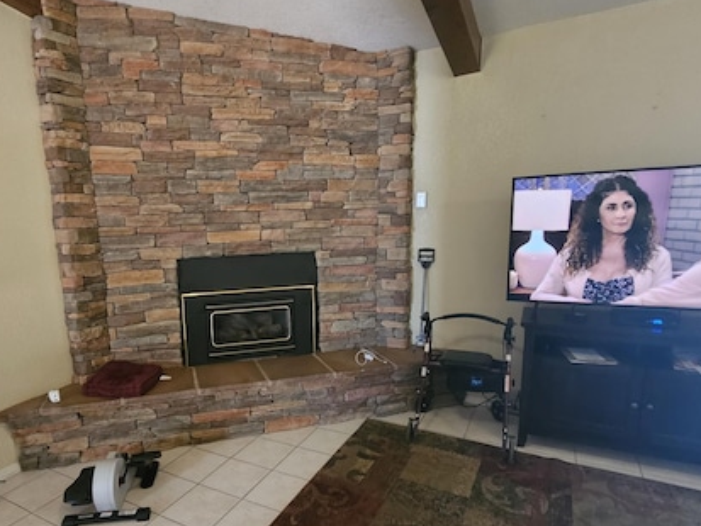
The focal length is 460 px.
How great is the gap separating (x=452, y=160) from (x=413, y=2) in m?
1.08

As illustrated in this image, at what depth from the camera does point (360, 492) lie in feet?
7.80

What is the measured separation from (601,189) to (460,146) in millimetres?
995

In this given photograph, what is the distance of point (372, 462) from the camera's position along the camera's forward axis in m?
2.68

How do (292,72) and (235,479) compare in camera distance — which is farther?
(292,72)

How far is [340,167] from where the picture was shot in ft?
11.6

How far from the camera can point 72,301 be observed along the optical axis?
266 cm

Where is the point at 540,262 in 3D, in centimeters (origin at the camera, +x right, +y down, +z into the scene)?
(111, 1, 301)

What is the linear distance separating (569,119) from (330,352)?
7.33 ft

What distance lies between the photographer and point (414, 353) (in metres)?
3.59

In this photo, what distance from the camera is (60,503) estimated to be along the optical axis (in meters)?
2.13

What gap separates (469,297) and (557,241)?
81 cm

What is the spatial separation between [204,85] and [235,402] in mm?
2149

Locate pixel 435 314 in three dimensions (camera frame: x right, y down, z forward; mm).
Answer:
(623, 419, 3702)

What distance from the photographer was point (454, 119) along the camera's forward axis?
3525 mm

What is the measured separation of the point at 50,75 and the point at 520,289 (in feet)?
10.3

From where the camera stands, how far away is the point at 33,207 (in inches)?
98.6

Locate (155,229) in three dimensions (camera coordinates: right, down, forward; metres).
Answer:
(-1.36, -0.23, 3.00)

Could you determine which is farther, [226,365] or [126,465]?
[226,365]

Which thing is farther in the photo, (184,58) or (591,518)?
(184,58)

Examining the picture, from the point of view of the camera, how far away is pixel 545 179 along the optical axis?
2.97 metres

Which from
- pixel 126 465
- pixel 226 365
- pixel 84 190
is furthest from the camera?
pixel 226 365

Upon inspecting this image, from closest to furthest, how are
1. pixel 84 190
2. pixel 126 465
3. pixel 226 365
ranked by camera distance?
pixel 126 465, pixel 84 190, pixel 226 365
